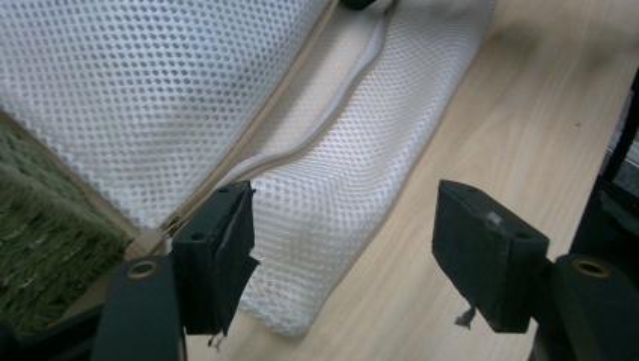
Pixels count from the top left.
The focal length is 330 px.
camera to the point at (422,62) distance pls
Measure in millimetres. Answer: 212
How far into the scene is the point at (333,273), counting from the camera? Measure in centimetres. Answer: 15.4
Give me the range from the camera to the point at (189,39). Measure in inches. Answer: 6.5
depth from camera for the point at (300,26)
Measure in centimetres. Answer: 19.1
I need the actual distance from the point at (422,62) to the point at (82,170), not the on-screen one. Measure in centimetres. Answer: 20.0
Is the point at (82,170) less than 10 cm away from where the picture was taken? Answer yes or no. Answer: No
